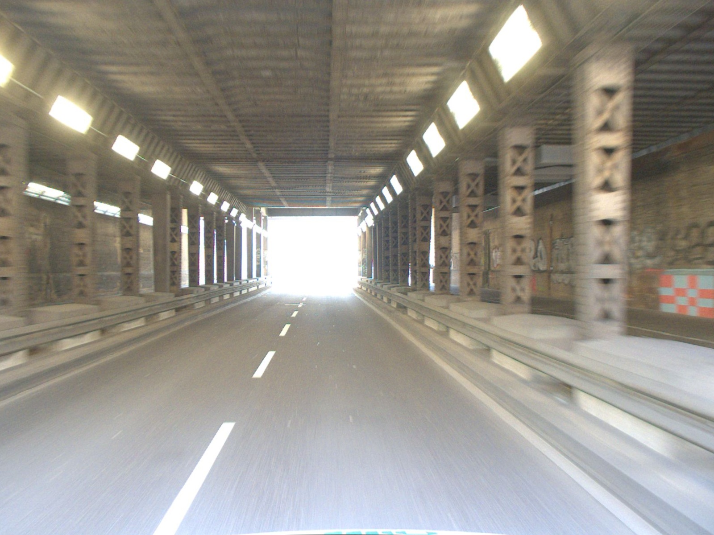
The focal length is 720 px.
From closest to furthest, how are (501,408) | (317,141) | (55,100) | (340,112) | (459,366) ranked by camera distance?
(501,408)
(459,366)
(55,100)
(340,112)
(317,141)

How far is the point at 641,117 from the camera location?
1646 cm

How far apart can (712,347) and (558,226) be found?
2248 cm

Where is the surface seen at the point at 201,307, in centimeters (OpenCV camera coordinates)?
(-535, 131, 2468)

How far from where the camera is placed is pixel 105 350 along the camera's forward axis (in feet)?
41.2

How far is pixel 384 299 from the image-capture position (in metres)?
29.0

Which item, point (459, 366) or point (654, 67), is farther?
point (459, 366)

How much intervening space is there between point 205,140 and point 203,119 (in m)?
2.81

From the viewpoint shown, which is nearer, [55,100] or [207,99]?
[55,100]

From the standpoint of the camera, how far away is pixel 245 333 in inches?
653

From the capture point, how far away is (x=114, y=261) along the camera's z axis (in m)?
36.7

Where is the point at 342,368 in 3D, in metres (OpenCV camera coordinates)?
(-0.22, 1.45, 10.81)

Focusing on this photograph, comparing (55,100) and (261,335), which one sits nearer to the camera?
(55,100)

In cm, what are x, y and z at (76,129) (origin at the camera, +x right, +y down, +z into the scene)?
(-524, -246, 1335)

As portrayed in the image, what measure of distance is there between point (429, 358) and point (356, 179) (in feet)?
53.0

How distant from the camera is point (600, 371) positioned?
20.8 ft

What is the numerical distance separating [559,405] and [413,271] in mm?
16263

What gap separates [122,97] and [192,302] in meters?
9.45

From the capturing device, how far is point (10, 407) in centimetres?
808

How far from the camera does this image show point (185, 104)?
585 inches

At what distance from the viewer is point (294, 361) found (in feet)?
37.9

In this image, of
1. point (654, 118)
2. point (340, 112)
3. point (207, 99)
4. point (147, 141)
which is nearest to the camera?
point (654, 118)

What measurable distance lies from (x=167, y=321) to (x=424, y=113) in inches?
330
